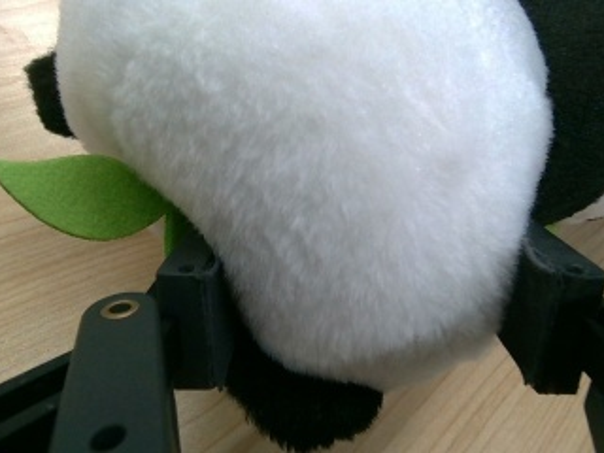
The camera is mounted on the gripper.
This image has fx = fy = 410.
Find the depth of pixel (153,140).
88 mm
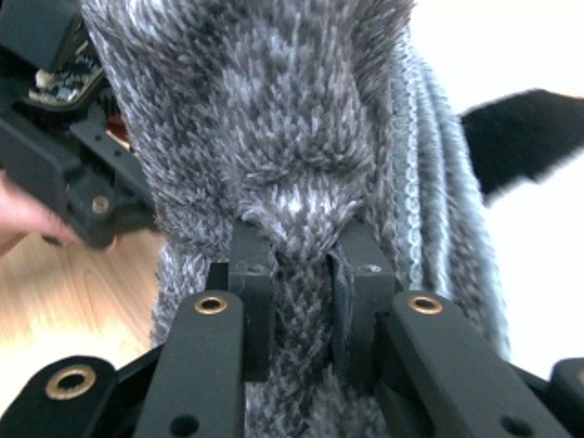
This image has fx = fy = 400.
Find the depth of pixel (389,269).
77 mm
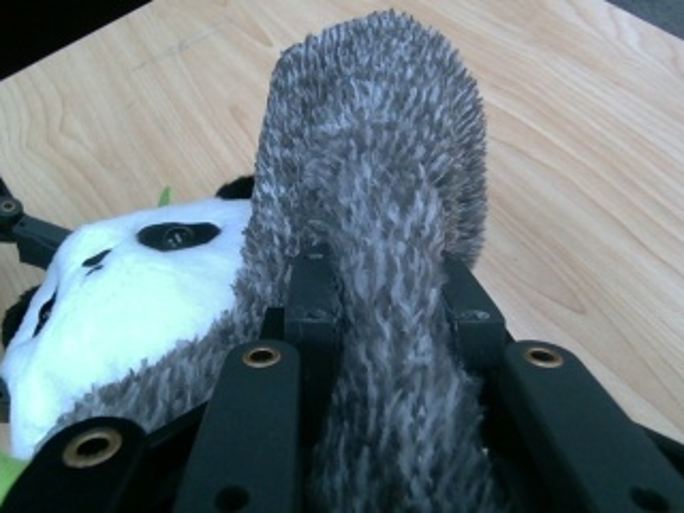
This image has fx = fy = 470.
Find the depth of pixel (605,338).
213 mm
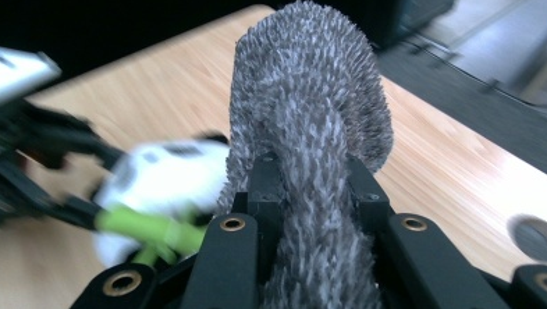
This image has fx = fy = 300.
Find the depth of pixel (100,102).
429 mm
